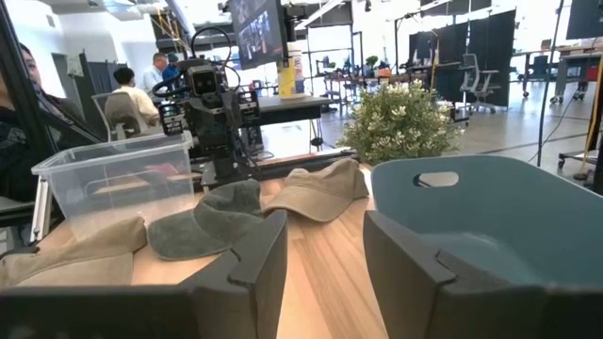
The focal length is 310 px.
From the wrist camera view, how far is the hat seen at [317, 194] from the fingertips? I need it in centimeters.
roughly 44.9 cm
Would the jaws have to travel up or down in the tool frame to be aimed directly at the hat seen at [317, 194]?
down
